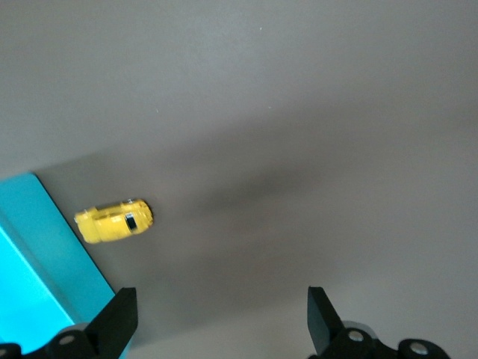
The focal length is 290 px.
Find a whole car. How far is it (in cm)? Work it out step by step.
Location: (114, 221)
Endpoints: (79, 229), (152, 213)
Span in pixels = √((152 - 79)² + (229 - 213)²) = 75 px
Real span ≈ 10.3 cm
Depth = focal length · real span / span in pixels = 290 · 10.3 / 75 = 39.8 cm
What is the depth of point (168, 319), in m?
0.491
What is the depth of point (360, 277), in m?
0.466
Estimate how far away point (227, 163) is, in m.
0.400
